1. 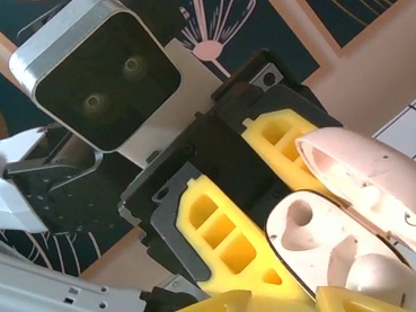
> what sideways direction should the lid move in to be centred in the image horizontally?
left
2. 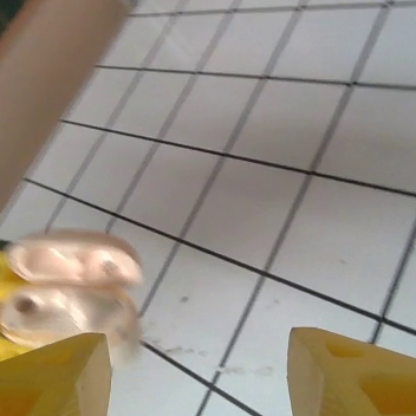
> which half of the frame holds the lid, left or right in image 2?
left
